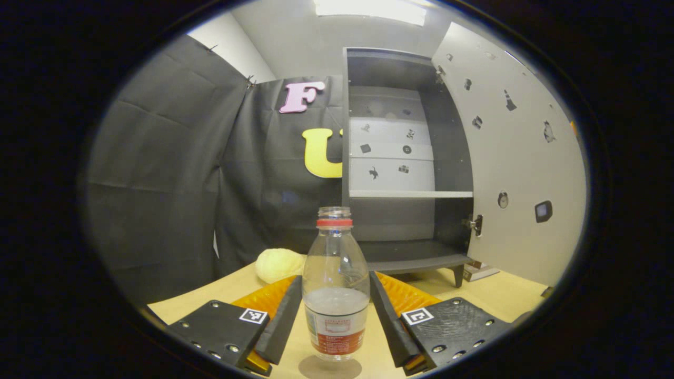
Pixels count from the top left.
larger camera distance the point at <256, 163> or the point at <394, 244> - The point at <256, 163>.
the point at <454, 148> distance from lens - 462 millimeters.
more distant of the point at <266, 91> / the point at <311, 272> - The point at <266, 91>.
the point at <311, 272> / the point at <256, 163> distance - 923 millimeters.
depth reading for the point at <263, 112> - 939 millimeters.
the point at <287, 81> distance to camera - 1007 millimeters.
